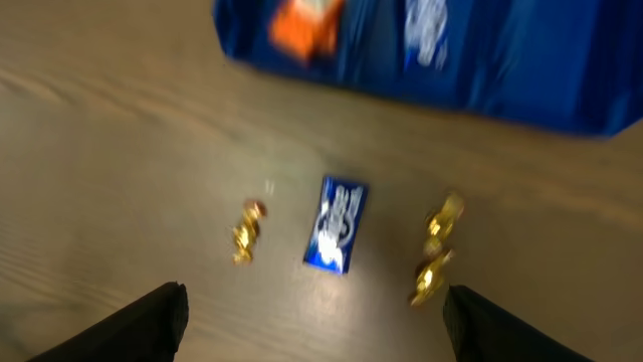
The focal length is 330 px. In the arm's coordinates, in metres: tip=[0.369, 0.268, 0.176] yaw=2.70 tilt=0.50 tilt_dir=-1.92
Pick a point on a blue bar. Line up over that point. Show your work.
Blue bar: at (337, 225)
Where the gripper would land: (332, 223)
Offset right in the picture ≈ 0.003 m
Offset up in the picture ≈ -0.002 m
Picture right, in the arm's axes = (cos(yaw), sin(yaw)) = (cos(2.70), sin(2.70)) = (-0.904, 0.427)
Picture up, in the arm's axes = (-sin(yaw), cos(yaw)) = (-0.427, -0.904)
Move = offset right * picture right + offset up * picture up = 0.003 * (-0.904, 0.427) + (-0.002) * (-0.427, -0.904) = (-0.002, 0.003) m
Target = tip + move = (0.369, 0.268) + (-0.002, 0.003) = (0.367, 0.271) m
Distance to move = sqrt((-0.002)^2 + 0.003^2) = 0.004 m
Already lined up (within 0.02 m)? 0.004 < 0.02, so yes
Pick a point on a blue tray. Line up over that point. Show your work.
Blue tray: at (522, 91)
Where the gripper would land: (332, 223)
Offset right in the picture ≈ 0.157 m
Offset up in the picture ≈ 0.113 m
Picture right, in the arm's axes = (cos(yaw), sin(yaw)) = (cos(2.70), sin(2.70)) = (-0.904, 0.427)
Picture up, in the arm's axes = (-sin(yaw), cos(yaw)) = (-0.427, -0.904)
Move = offset right * picture right + offset up * picture up = 0.157 * (-0.904, 0.427) + 0.113 * (-0.427, -0.904) = (-0.190, -0.035) m
Target = tip + move = (0.369, 0.268) + (-0.190, -0.035) = (0.179, 0.233) m
Distance to move = sqrt((-0.190)^2 + (-0.035)^2) = 0.193 m
Already lined up (within 0.02 m)? 0.193 >= 0.02, so no
